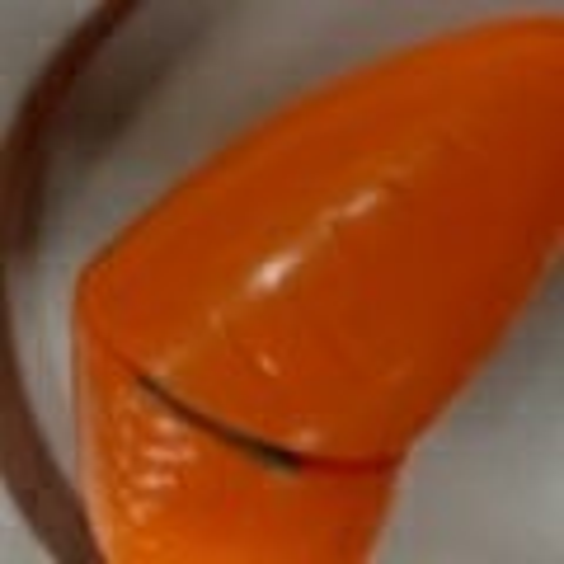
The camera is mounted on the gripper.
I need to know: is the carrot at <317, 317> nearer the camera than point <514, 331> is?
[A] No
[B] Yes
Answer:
B
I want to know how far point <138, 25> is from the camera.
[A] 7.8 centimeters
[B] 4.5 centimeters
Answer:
A
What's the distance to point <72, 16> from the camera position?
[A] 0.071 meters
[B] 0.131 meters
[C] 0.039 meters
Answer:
A
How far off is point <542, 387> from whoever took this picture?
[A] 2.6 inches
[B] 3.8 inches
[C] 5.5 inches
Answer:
B
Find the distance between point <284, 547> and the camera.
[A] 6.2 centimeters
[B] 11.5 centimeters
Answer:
A
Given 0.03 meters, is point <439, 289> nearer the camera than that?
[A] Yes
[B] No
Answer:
B
